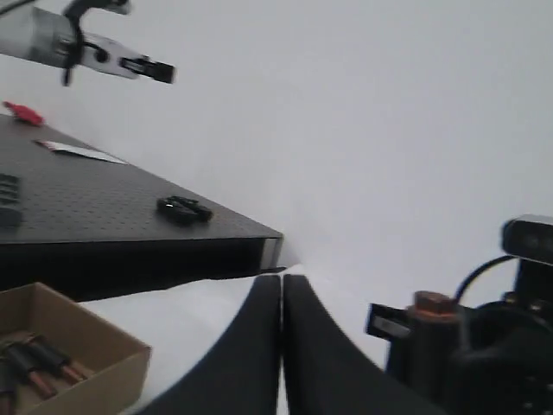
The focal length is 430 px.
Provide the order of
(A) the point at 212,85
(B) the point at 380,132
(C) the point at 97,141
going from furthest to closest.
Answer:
(C) the point at 97,141
(A) the point at 212,85
(B) the point at 380,132

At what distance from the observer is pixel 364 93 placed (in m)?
0.851

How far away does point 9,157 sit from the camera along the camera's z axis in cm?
86.3

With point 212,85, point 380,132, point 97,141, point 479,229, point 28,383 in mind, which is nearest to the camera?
point 28,383

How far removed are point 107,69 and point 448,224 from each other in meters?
0.623

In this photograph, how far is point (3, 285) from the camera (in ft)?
1.582

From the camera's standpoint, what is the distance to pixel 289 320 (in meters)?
0.092

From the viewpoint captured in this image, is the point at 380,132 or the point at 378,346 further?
the point at 380,132

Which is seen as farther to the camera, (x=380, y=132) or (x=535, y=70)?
(x=380, y=132)

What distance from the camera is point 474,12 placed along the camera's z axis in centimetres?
74.9

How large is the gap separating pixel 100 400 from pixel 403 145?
654 mm

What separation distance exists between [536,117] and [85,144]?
120.7 centimetres

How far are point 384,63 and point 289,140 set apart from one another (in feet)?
0.831

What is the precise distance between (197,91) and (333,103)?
38.9cm

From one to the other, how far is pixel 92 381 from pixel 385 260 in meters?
0.609

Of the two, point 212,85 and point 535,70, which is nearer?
point 535,70

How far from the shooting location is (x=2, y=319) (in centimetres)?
39.2

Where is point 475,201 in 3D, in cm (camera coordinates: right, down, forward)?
(33.9, 2.0, 73.4)

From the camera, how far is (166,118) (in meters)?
1.158

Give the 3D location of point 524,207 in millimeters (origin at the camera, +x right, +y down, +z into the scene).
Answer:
(398, 30, 694)

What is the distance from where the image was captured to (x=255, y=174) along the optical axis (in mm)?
993

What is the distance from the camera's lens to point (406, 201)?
79.7 cm

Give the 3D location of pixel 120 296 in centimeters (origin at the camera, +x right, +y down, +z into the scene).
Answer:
(-20.0, 13.8, 54.9)
